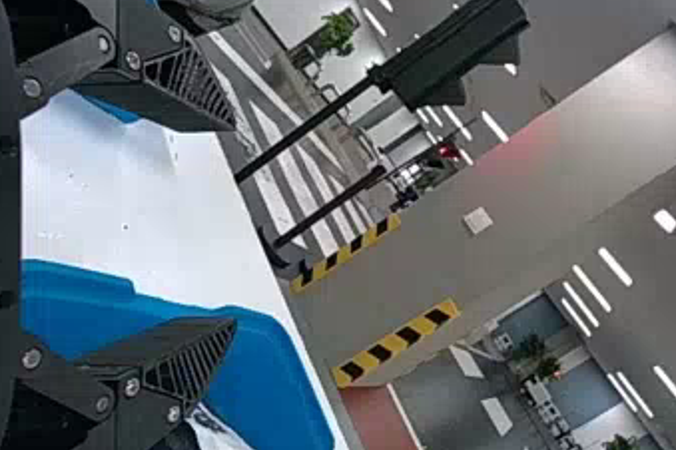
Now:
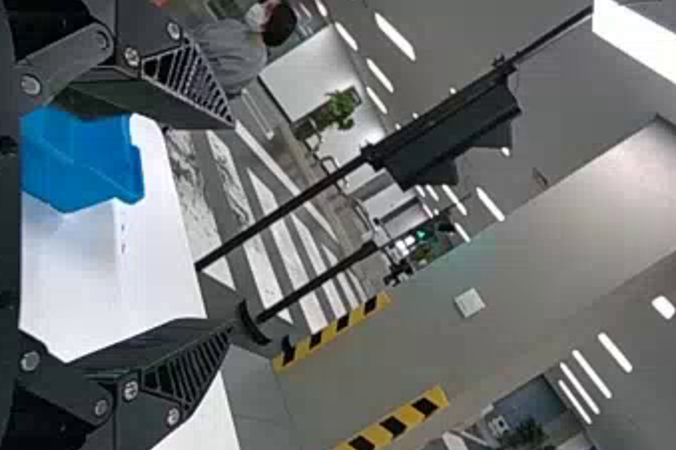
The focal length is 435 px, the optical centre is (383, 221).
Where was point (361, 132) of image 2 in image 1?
[361, 57]
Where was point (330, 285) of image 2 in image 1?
[338, 213]
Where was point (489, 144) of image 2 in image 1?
[496, 60]
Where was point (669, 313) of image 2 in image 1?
[670, 226]
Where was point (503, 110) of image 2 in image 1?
[510, 23]
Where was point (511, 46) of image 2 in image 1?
out of view
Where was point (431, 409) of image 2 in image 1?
[443, 319]
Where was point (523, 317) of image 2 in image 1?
[529, 231]
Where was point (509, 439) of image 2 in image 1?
[513, 353]
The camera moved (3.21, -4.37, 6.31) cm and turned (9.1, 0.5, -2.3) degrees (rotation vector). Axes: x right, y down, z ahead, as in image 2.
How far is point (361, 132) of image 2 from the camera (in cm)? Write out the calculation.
Match in image 1: (361, 57)
Lens distortion: small
Corrected for the turn = (361, 57) rotated by (-9.1, -0.5, 2.3) degrees = (363, 131)
Disparity in x = 363 - 361 = 2 px, too small to triangulate
Estimated depth ≈ 749.9 cm
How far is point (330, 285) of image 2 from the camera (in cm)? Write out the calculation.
Match in image 1: (338, 213)
Lens distortion: small
Corrected for the turn = (338, 213) rotated by (-9.1, -0.5, 2.3) degrees = (333, 281)
Disparity in y = 281 - 285 = -4 px, too small to triangulate
Estimated depth ≈ 498.1 cm
